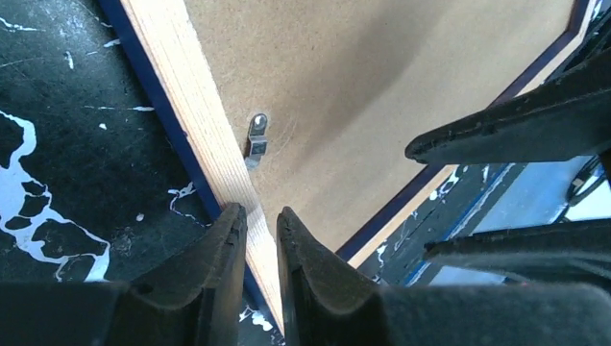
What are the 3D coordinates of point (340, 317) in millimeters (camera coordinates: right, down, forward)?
(4, 15, 44)

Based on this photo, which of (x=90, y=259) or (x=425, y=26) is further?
(x=425, y=26)

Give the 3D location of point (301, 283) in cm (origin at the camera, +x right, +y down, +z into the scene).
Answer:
(-0.1, 2.1, 8.1)

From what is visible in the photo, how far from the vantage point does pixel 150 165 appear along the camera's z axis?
0.137 meters

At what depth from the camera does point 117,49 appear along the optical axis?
111 millimetres

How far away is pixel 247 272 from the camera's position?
0.620 ft

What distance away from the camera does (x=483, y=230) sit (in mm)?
505

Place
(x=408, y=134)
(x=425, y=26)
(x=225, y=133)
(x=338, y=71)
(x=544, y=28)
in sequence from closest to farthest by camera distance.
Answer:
1. (x=225, y=133)
2. (x=338, y=71)
3. (x=425, y=26)
4. (x=408, y=134)
5. (x=544, y=28)

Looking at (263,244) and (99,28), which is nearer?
(99,28)

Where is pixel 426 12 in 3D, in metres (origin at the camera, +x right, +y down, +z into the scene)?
(0.055, -0.073, 0.194)

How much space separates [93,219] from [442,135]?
0.392ft

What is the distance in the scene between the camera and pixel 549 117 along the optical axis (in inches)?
5.09

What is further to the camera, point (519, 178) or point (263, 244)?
point (519, 178)

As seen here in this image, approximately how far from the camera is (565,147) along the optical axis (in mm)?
153

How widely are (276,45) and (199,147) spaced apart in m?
0.045

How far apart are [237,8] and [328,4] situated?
0.040m

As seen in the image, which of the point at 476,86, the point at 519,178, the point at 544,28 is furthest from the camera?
the point at 519,178

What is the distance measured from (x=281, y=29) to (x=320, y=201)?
0.093 m

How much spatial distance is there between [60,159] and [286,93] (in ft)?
0.263

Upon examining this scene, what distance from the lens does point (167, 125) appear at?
0.421 feet

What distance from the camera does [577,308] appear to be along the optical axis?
0.035 metres

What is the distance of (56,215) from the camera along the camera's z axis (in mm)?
120

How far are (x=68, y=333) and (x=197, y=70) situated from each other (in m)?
0.092
